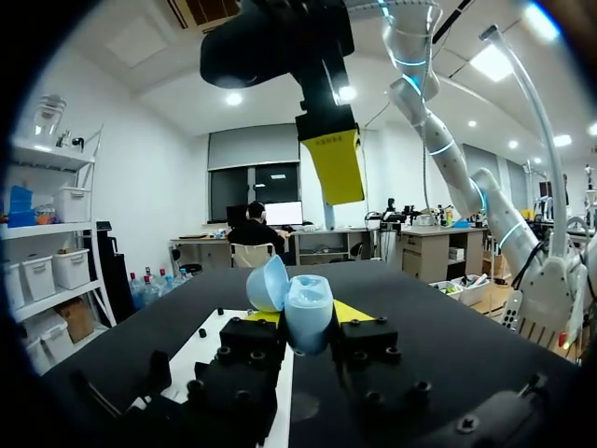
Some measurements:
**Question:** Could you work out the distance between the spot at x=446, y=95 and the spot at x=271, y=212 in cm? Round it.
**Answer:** 284 cm

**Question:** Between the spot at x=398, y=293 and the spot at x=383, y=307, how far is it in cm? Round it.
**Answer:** 8 cm

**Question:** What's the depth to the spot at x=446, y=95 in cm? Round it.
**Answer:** 159 cm

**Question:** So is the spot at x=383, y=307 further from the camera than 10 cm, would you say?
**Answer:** yes

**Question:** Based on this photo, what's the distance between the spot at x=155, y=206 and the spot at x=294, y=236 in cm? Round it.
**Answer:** 188 cm

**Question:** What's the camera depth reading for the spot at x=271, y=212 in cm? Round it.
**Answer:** 254 cm

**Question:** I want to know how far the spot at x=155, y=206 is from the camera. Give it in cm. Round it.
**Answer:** 195 cm

